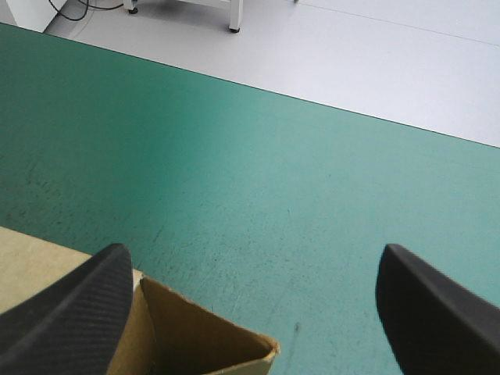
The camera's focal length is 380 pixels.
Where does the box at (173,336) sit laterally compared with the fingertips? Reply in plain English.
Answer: Lining my fingers up with the box takes a sideways move of 6.2 centimeters to the left.
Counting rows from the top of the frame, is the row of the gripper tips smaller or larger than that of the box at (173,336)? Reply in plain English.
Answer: The row number is smaller for the gripper tips.
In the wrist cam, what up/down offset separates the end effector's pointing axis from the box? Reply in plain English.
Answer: Aligning the fingers with the box, as seen in the wrist camera, takes a vertical move of 15.8 centimeters down.
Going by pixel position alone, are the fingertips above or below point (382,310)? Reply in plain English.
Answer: The fingertips appear above point (382,310) in the picture.
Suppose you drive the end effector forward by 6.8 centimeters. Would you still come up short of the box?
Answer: Yes
